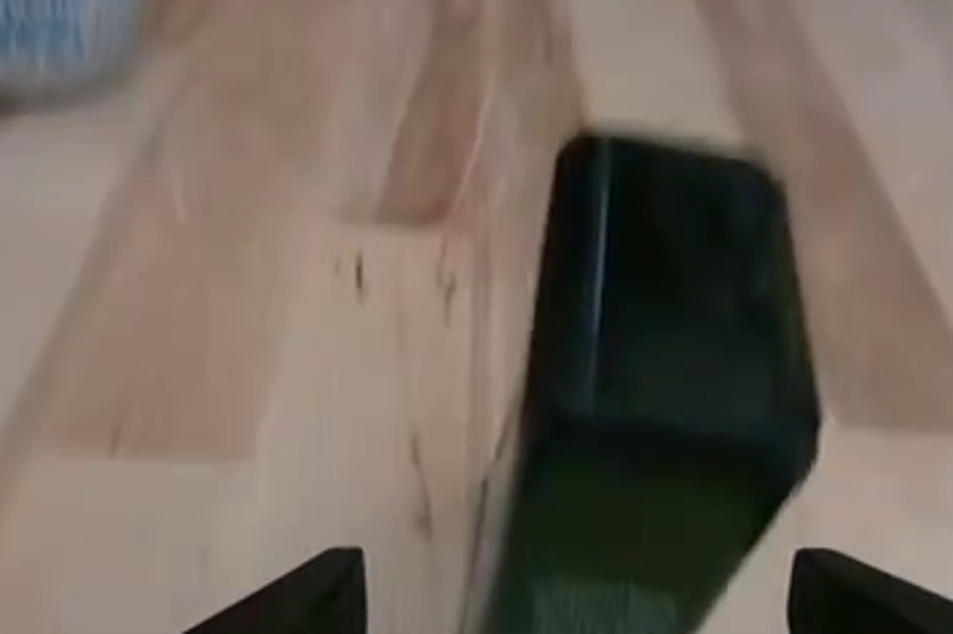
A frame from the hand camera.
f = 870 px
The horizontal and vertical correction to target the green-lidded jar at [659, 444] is 0.4 inches to the right and 0.8 inches up.
